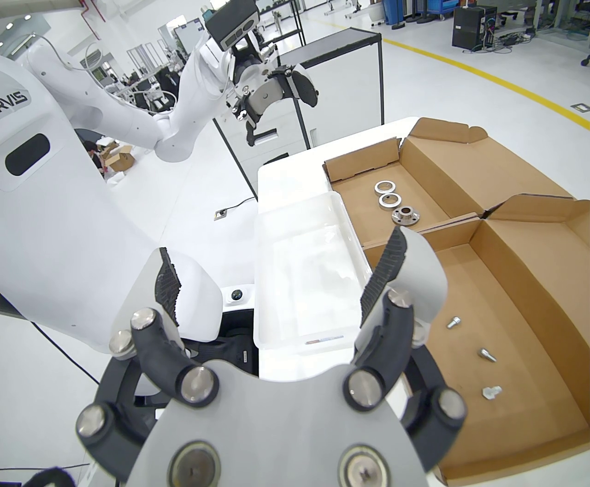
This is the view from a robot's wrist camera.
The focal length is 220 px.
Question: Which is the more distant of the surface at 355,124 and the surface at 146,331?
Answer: The surface at 355,124.

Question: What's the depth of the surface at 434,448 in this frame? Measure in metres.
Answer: 0.054 m.

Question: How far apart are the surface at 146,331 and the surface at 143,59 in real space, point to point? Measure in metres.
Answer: 6.068 m.

